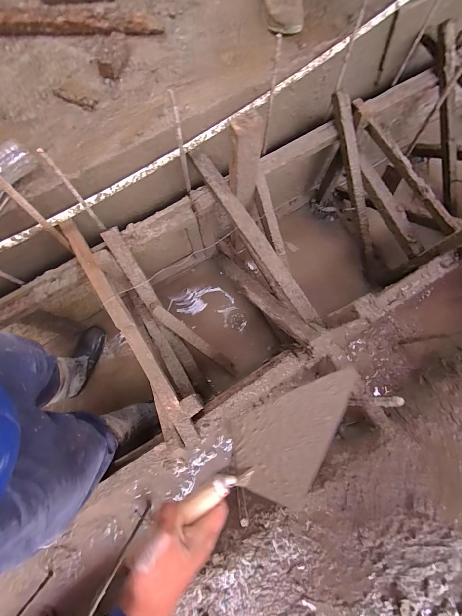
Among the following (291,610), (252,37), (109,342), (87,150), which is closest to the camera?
(291,610)

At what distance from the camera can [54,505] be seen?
51.7 cm

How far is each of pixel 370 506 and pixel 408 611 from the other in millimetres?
200

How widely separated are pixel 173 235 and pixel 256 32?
680 mm

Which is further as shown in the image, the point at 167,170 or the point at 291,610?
the point at 167,170

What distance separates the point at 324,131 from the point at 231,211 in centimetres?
45.5

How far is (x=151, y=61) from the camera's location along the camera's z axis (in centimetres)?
88.1

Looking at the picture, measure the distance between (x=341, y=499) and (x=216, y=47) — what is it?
1.31 metres

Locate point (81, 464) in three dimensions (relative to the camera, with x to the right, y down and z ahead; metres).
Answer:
(-0.308, 0.323, 0.609)

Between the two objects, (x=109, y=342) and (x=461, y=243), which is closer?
(x=461, y=243)

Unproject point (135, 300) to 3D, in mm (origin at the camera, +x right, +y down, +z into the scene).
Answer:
(-340, -26, 1050)

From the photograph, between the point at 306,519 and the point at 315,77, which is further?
the point at 315,77

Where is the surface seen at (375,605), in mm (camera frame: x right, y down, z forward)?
(314, 646, 645)

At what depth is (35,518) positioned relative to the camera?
1.549ft

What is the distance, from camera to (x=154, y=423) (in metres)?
1.11

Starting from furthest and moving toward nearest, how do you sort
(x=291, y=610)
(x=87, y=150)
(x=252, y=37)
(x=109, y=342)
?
(x=109, y=342) > (x=252, y=37) > (x=87, y=150) > (x=291, y=610)

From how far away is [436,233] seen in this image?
3.371ft

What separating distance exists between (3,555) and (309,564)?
1.979 ft

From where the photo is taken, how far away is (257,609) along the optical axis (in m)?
0.65

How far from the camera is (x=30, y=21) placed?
0.82 meters

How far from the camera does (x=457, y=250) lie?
2.923ft

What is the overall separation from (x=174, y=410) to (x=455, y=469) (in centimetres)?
69.6

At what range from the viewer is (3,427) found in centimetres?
32.6
